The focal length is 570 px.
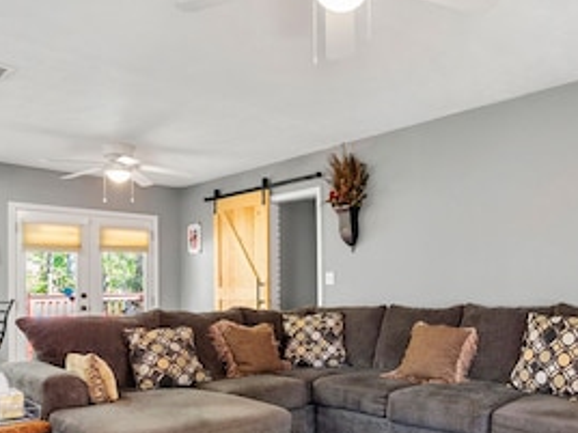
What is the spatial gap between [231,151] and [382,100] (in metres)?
2.12

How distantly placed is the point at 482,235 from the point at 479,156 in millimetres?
635

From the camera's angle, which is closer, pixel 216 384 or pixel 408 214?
pixel 216 384

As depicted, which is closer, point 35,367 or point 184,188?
point 35,367

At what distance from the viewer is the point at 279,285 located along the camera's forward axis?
6588mm

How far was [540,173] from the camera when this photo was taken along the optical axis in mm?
4044

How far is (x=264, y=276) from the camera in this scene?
6.52 meters

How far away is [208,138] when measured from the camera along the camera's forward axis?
222 inches

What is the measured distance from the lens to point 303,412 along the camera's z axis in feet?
13.1

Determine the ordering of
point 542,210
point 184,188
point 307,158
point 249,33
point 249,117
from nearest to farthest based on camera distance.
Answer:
point 249,33 → point 542,210 → point 249,117 → point 307,158 → point 184,188

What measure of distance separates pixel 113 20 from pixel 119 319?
190 cm

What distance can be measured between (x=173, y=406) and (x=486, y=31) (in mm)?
2661

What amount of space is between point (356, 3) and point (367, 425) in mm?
2604

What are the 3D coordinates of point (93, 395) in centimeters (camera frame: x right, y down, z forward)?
(-105, 100, 322)

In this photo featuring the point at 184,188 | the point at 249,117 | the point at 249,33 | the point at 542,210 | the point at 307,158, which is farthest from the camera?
the point at 184,188

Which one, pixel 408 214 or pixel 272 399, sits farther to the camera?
pixel 408 214

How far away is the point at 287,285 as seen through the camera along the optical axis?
7.11 meters

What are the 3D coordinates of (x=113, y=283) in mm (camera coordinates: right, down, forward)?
(-2135, 882, 7441)

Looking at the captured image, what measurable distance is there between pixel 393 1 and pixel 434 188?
215cm

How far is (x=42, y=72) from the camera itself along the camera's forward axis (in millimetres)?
4070

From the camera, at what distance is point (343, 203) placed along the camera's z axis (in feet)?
17.7

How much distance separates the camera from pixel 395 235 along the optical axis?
508 centimetres

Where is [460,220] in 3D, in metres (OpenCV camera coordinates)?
(1.41, 0.05, 4.56)
